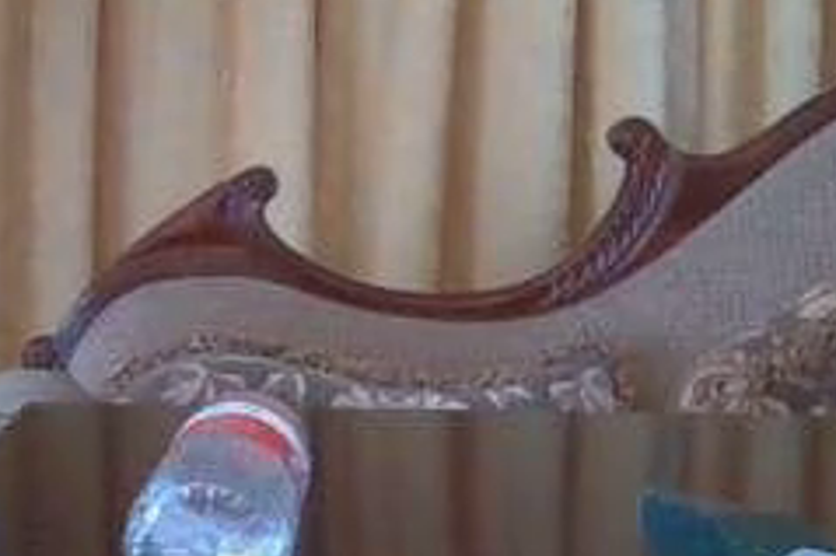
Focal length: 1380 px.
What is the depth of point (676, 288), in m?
1.993
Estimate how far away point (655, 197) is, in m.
2.040
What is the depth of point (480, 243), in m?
2.575
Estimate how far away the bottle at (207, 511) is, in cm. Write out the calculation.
True span ≈ 6.3 cm
Endpoints: (136, 499), (297, 527)
Apparent span = √((297 − 136)² + (527 − 499)²) = 163 px
Depth = focal length × true span / apparent span = 1380 × 6.3 / 163 = 53.3 cm
